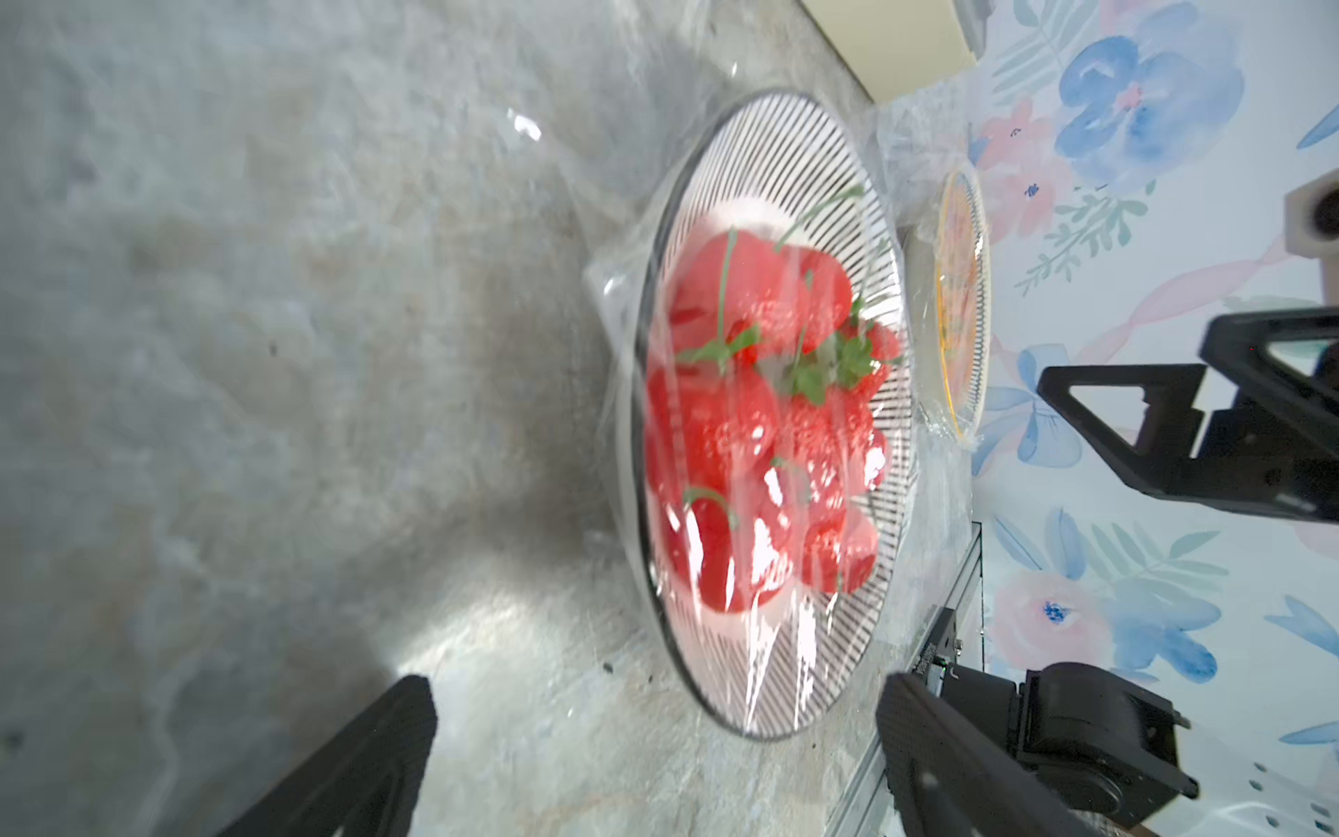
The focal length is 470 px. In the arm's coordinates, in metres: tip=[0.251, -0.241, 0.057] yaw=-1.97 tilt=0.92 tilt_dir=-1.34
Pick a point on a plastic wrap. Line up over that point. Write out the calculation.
Plastic wrap: pixel (746, 286)
Where the gripper would land: (539, 629)
Offset right in the image ≈ 0.047 m
Offset up in the image ≈ 0.089 m
Image right, in the arm's axes = (cos(yaw), sin(yaw)) = (cos(-1.97), sin(-1.97)) = (-0.389, -0.921)
Image up, in the arm's axes = (-sin(yaw), cos(yaw)) = (0.921, -0.389)
Move = offset right × image right + offset up × image up = 0.047 × (-0.389, -0.921) + 0.089 × (0.921, -0.389) = (0.064, -0.078) m
Target = tip + move = (0.251, -0.241) + (0.064, -0.078) = (0.315, -0.319) m
Length of the move = √(0.064² + (-0.078)²) = 0.101 m
Lined up to begin with (within 0.02 m)? 0.101 ≥ 0.02, so no
